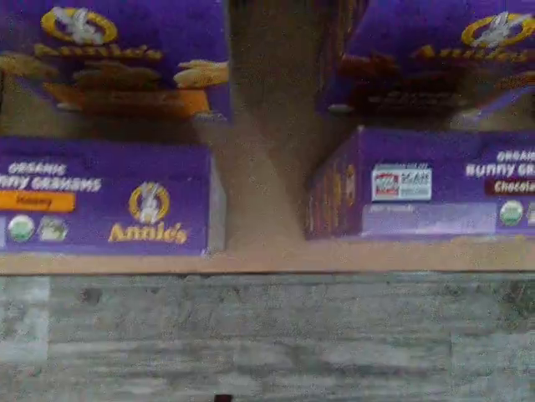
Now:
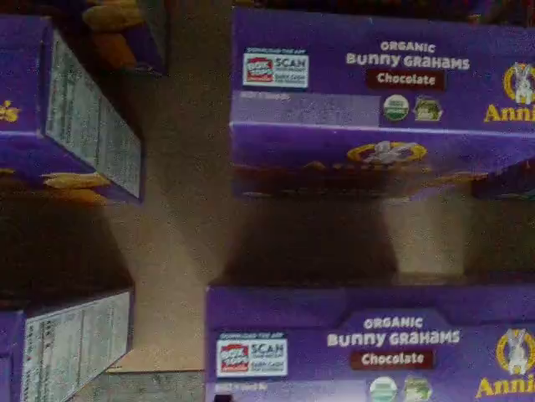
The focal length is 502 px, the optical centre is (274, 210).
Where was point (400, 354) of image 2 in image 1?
[526, 183]
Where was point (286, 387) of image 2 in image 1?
[430, 208]
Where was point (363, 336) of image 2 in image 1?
[496, 166]
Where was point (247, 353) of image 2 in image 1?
[397, 181]
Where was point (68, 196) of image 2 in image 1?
[177, 103]
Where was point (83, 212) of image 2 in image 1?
[178, 127]
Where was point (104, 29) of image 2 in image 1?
out of view
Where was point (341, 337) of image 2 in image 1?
[478, 167]
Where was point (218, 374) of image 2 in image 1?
[373, 198]
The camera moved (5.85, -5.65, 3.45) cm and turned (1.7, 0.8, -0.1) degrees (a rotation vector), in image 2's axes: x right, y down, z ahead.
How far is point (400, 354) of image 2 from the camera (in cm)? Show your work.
Match in image 1: (526, 183)
Lens distortion: small
Corrected for the turn = (526, 183) rotated by (-1.7, -0.8, 0.1) degrees = (517, 198)
Disparity in y = 198 − 354 = -156 px
Pixels from centre = 198 − 210 = -12 px
Depth = (focal length × move down − pixels from centre × move ahead) / disparity = (502 × (-5.65) − (-12) × 3.45) / (-156) = (-2836.3 − (-41.4)) / (-156) = -2794.9 / (-156) = 17.9 cm
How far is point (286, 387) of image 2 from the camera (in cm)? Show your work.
Match in image 1: (430, 208)
Lens distortion: small
Corrected for the turn = (430, 208) rotated by (-1.7, -0.8, 0.1) degrees = (422, 223)
Disparity in y = 223 − 387 = -164 px
Pixels from centre = 223 − 210 = 13 px
Depth = (focal length × move down − pixels from centre × move ahead) / disparity = (502 × (-5.65) − 13 × 3.45) / (-164) = (-2836.3 − 44.85) / (-164) = -2881.15 / (-164) = 17.6 cm
